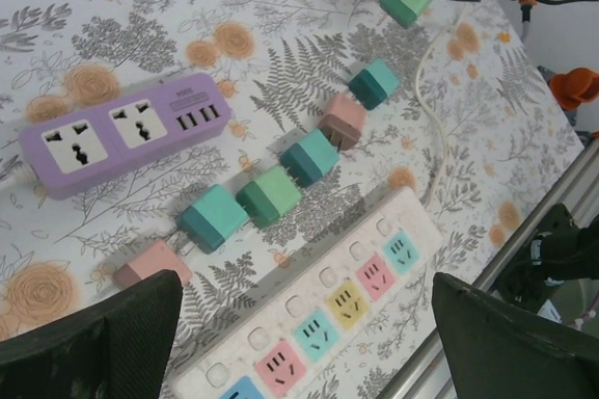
Taking x to grow rightward, would the offset dx = x_centre - x_object for the purple power strip seen at (78, 150) be positive or negative?
Options: positive | negative
positive

If a finger tracing straight across the picture must touch the white power strip seen at (241, 382) before the pink cube seen at (343, 121), does it start from the left or right?
Options: left | right
left

Starting your eye at the purple power strip seen at (78, 150) in the image and moving it to the pink cube seen at (343, 121), does your gaze move left or right?
Options: left | right
right

